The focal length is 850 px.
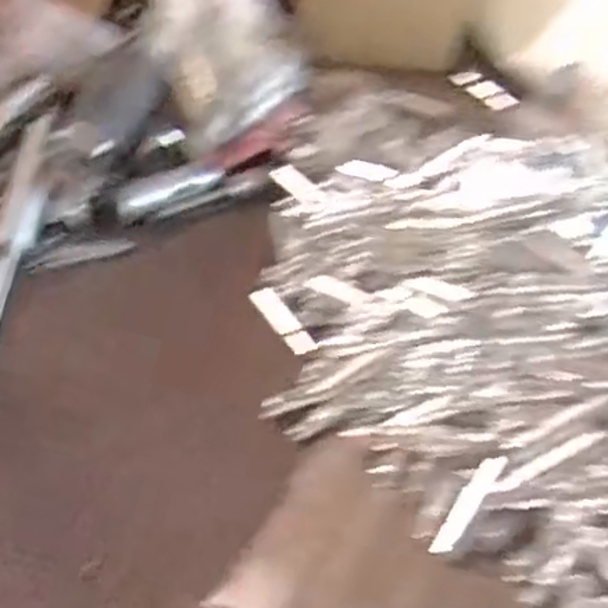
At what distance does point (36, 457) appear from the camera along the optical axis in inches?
15.80

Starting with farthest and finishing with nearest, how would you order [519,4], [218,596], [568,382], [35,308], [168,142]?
[519,4]
[168,142]
[35,308]
[568,382]
[218,596]

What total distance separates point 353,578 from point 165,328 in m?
0.172

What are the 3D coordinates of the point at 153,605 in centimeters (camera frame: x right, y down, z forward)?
(-6.4, 12.8, 35.9)

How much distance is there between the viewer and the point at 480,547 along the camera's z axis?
0.403m

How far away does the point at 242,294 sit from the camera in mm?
500

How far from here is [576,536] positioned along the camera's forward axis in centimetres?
39.2

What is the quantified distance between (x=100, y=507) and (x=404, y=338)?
176 millimetres

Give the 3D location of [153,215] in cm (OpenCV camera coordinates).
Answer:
(-9.7, -5.7, 53.8)

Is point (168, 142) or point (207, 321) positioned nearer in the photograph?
point (207, 321)

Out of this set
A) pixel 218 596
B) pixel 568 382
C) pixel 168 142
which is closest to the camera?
pixel 218 596

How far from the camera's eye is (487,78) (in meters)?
0.684

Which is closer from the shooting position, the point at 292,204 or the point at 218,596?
the point at 218,596

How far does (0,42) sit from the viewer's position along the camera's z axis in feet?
1.808

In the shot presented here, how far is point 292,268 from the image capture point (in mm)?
495

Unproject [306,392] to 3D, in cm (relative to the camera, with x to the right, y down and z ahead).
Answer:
(0.0, 4.6, 44.4)

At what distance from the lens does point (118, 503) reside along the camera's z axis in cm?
39.4

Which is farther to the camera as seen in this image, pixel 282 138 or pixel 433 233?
pixel 282 138

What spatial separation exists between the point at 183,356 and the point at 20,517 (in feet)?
0.411

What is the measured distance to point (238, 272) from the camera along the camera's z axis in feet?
1.679

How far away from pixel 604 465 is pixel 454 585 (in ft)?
0.279

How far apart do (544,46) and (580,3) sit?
38mm

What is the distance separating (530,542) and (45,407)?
24.0cm
